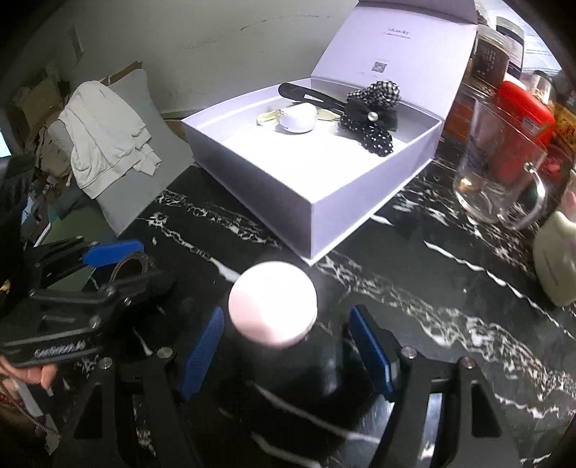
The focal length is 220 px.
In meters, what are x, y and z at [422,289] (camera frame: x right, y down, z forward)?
(0.099, 0.029, 0.137)

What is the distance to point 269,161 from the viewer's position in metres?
0.235

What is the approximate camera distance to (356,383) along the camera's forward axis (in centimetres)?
10.9

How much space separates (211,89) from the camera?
602 mm

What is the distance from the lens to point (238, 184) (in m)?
0.183

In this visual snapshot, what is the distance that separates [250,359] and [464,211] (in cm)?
24.1

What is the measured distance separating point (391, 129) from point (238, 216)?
19.7 centimetres

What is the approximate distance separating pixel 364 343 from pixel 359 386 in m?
0.040

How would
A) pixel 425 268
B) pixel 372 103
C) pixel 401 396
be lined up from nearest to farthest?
pixel 401 396, pixel 425 268, pixel 372 103

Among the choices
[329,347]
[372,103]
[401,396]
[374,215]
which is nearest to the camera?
[401,396]

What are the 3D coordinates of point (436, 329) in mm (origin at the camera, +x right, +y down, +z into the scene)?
(103, 55, 119)

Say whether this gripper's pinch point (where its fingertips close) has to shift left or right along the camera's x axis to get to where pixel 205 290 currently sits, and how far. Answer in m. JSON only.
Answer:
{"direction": "left", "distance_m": 0.060}

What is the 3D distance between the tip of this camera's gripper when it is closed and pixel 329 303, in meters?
0.030

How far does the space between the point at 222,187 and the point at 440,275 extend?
8.64 inches

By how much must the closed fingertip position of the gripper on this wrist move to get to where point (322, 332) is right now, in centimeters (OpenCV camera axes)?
(2.2, 1.5, 0.1)

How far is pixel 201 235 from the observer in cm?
18.4

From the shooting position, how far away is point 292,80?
1.535 feet

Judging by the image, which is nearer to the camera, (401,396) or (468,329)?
(401,396)

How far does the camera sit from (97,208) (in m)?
0.572

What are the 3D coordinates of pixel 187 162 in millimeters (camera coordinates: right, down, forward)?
(-393, -346, 771)

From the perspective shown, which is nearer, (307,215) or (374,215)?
(307,215)

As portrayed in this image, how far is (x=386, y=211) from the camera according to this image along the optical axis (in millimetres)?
181

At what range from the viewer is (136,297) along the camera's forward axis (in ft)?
0.383

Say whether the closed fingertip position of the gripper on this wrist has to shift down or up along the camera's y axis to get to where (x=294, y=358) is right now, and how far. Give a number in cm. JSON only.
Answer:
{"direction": "down", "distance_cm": 2.9}

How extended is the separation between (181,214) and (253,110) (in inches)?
7.31

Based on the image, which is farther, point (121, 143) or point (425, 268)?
point (121, 143)

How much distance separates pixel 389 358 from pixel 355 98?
0.270 m
